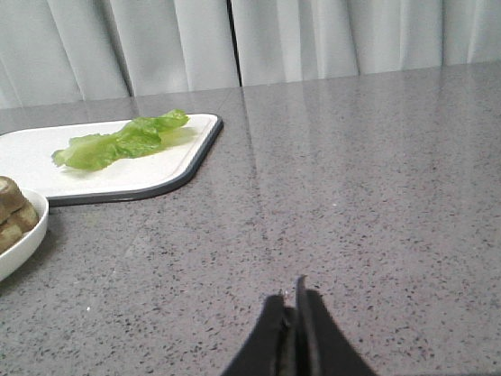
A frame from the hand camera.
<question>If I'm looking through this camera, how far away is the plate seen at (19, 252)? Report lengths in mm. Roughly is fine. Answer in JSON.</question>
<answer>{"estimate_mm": 296}</answer>
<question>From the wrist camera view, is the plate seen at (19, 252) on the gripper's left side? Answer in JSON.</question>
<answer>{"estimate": true}</answer>
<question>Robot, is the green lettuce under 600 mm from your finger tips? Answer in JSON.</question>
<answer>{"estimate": true}</answer>
